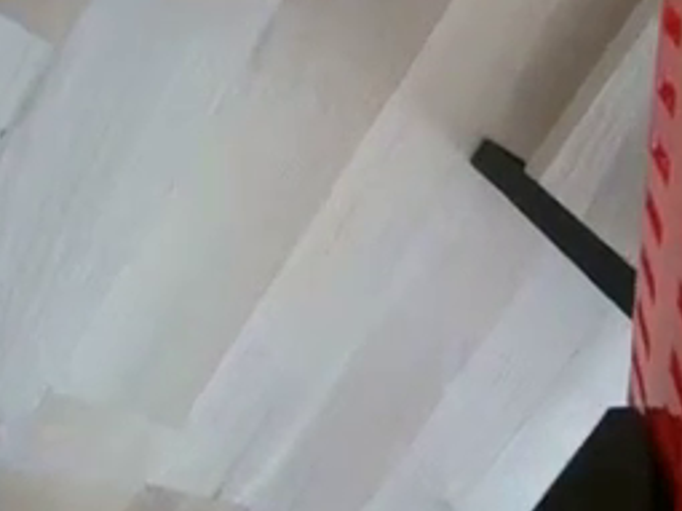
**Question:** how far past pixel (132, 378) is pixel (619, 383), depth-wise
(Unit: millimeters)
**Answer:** About 52 mm.

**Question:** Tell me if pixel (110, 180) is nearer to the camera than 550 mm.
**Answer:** yes

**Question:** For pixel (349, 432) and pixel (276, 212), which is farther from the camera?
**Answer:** pixel (349, 432)

